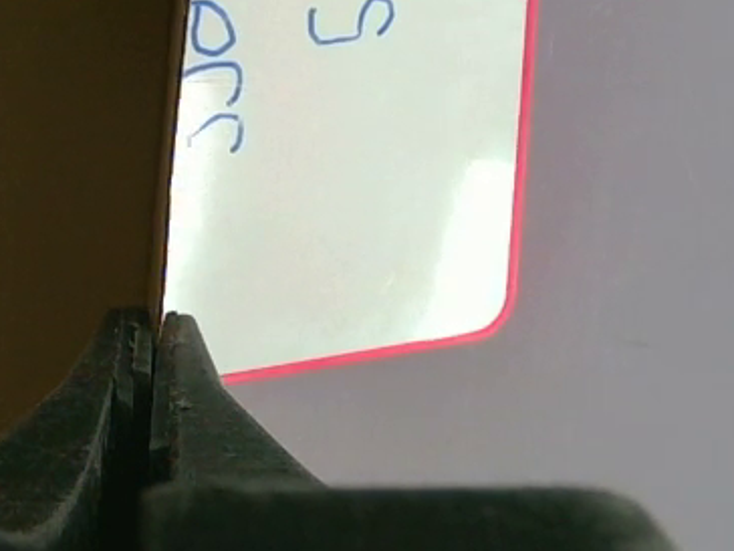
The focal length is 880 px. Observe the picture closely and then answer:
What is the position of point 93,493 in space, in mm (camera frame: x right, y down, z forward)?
(-23, 18, 72)

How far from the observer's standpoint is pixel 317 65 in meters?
0.43

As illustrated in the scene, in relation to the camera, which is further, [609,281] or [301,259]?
[609,281]

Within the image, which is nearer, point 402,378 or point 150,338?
point 150,338

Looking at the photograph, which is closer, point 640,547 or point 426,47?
point 640,547

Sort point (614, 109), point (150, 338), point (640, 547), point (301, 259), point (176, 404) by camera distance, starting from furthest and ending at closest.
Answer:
point (614, 109) → point (301, 259) → point (150, 338) → point (176, 404) → point (640, 547)

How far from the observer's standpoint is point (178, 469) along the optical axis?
80 mm

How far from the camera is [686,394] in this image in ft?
1.80

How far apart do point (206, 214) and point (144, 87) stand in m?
0.25

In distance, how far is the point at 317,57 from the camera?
43.4 centimetres

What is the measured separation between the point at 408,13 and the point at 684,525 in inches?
13.17

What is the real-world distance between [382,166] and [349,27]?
75mm

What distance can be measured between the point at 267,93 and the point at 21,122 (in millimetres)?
256

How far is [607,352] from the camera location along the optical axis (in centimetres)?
55.6

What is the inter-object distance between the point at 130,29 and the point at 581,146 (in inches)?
16.06

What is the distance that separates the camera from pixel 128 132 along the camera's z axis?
0.18 m

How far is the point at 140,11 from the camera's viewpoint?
0.18 m

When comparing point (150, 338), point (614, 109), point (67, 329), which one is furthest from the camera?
point (614, 109)

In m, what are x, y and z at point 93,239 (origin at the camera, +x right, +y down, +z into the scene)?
(-0.057, -0.007, 0.175)

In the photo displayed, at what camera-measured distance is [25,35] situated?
7.02 inches

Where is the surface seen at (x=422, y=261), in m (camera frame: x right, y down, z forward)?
(0.028, -0.008, 0.500)

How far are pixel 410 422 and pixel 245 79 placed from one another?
26.2 centimetres

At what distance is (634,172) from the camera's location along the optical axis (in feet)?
1.78
